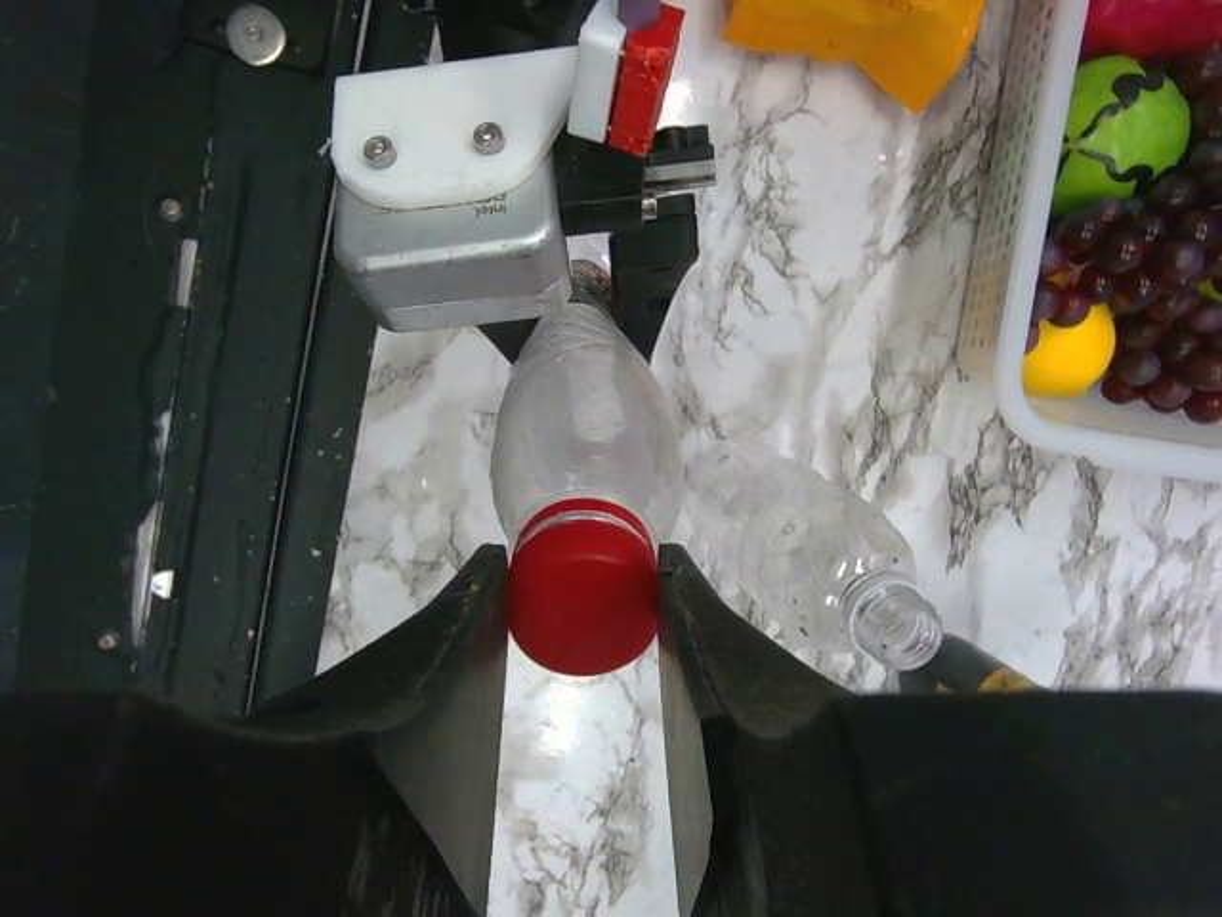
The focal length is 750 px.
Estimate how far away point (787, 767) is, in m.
0.040
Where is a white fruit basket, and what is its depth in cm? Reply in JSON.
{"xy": [1135, 438], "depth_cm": 37.3}
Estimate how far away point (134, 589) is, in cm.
41.7
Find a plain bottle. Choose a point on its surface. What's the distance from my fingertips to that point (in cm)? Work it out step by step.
Where the fingertips would meet: at (585, 561), depth ≈ 14.9 cm
Plain bottle: at (816, 554), depth ≈ 29.2 cm
Forward = object depth − fingertip depth = 29.2 − 14.9 = 14.3 cm
Right of the fingertips ≈ 8.4 cm
Down from the fingertips ≈ 1.6 cm
Straight-line distance = √(forward² + right² + down²) = √(14.3² + 8.4² + 1.6²) = 16.7 cm
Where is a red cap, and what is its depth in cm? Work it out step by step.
Location: (583, 572)
Opposite edges: (584, 499), (584, 675)
Size in the image = 675 − 499 = 176 px
Actual size ≈ 3.5 cm
Depth = focal length × actual size ÷ size in the image = 750 × 3.5 ÷ 176 = 14.9 cm
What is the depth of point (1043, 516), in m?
0.488
